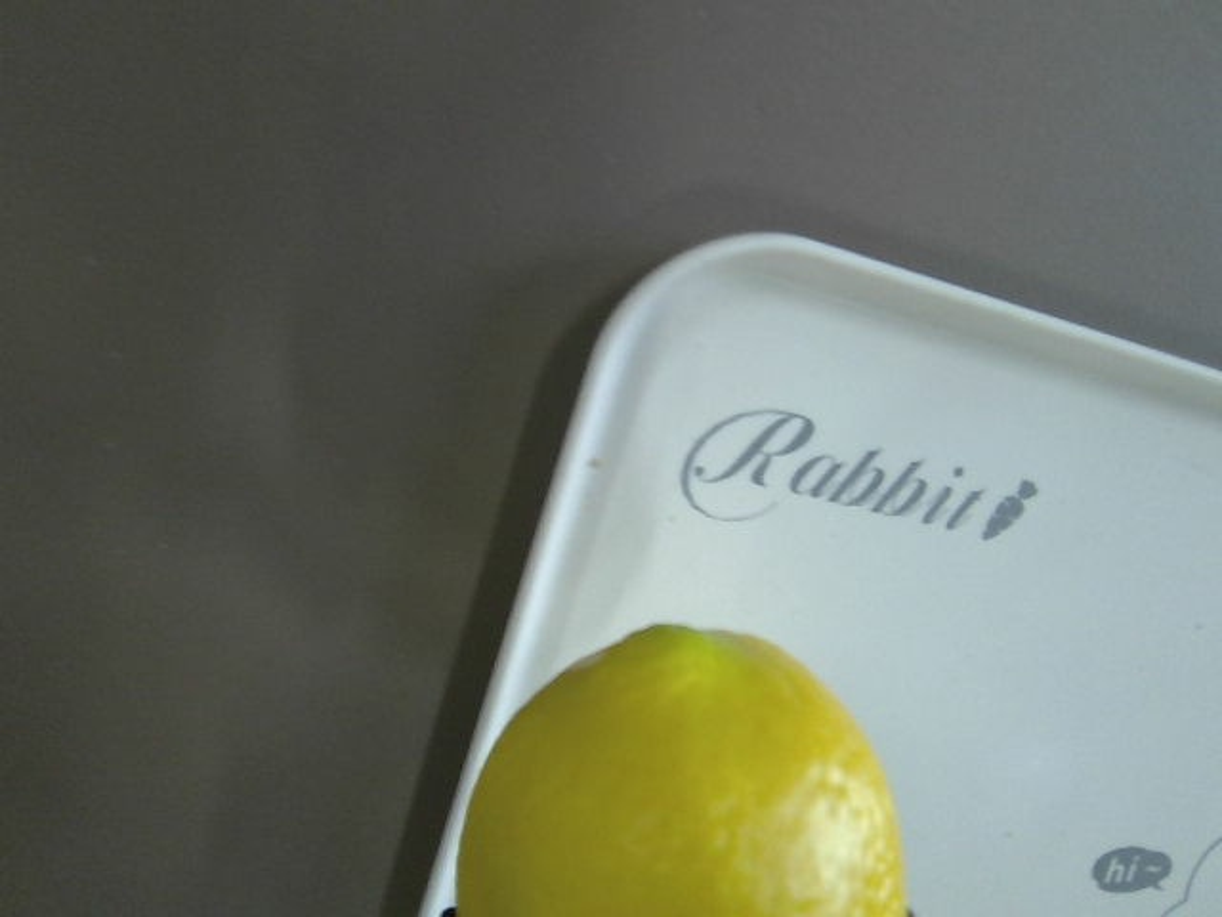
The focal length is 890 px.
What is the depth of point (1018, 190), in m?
0.193
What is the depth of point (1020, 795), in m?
0.244
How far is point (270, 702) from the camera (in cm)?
19.5
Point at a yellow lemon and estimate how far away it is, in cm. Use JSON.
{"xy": [684, 774], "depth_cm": 11.5}
